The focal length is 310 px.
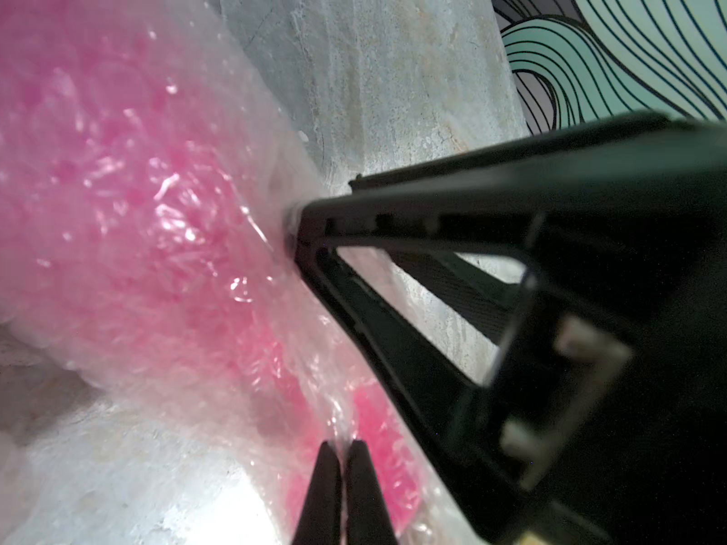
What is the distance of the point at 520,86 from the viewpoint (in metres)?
0.420

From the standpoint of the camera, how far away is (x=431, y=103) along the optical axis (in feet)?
0.864

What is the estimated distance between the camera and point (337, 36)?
0.673 feet

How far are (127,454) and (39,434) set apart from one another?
30mm

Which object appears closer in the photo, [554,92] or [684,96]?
[684,96]

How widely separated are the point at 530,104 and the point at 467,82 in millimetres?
174

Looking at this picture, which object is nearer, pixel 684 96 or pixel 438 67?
pixel 438 67

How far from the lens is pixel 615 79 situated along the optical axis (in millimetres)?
366

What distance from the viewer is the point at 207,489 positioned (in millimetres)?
132

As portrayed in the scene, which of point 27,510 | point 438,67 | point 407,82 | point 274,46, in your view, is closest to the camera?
point 27,510

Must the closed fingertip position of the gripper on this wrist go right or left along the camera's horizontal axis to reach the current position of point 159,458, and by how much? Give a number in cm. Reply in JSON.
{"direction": "left", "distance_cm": 7.9}

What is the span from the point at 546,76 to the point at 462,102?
7.50 inches

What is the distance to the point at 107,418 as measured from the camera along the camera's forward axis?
4.41 inches

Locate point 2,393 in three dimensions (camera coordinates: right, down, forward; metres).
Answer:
(-0.126, 0.039, 0.095)

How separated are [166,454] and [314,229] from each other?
0.118 meters

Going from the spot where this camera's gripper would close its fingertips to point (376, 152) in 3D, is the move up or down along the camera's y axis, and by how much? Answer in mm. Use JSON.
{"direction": "up", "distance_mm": 131}

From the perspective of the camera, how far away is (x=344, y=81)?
20.5 centimetres

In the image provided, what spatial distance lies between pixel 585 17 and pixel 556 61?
0.136ft

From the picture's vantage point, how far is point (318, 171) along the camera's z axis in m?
0.185

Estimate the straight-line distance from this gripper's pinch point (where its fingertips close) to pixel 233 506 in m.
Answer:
0.088

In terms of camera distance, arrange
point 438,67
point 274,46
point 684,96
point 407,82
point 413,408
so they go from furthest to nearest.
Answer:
point 684,96 → point 438,67 → point 407,82 → point 274,46 → point 413,408

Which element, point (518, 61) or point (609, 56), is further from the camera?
point (518, 61)

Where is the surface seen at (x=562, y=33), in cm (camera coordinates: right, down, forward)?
(22.6, -25.7, 37.5)

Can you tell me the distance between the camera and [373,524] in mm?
63

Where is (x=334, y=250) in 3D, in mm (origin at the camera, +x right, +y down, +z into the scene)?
(-9, -6, 90)

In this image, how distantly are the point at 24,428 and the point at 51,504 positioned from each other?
0.093 ft

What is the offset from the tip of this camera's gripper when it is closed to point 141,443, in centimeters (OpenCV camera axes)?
(-8.5, 1.5, 2.4)
